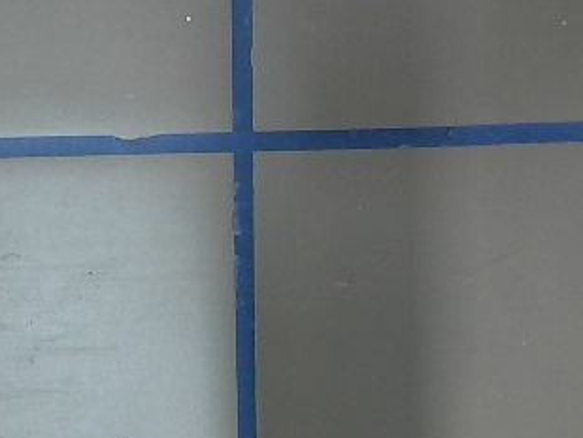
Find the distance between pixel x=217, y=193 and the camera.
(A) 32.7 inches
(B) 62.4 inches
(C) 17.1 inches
C

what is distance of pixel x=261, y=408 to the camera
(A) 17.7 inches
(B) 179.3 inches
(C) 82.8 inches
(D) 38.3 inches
A

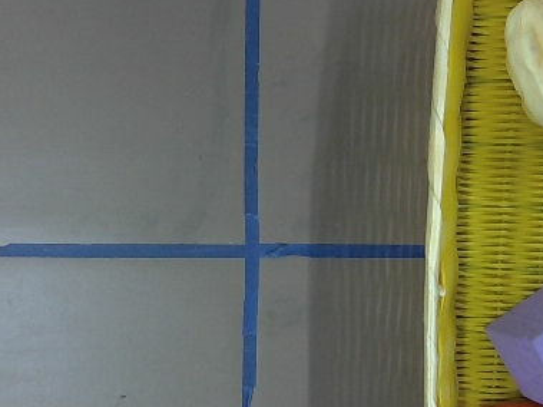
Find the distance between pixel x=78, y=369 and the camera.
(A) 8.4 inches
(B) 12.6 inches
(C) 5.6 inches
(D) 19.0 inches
D

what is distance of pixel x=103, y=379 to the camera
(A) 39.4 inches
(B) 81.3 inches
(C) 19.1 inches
C

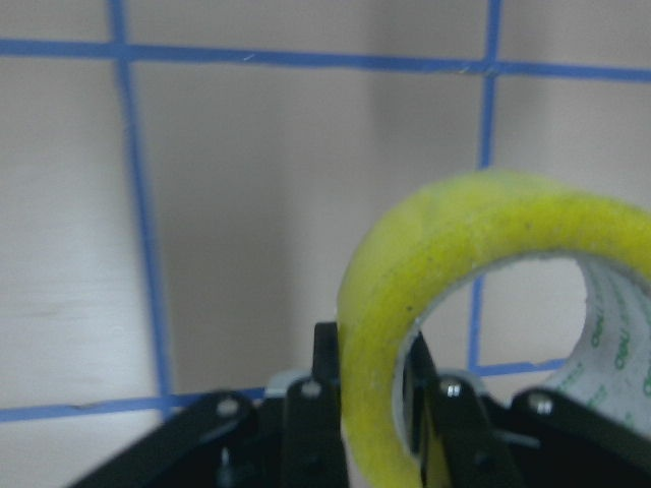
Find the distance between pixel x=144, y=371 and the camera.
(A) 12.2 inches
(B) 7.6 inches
A

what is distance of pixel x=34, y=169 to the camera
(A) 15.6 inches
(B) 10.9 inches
B

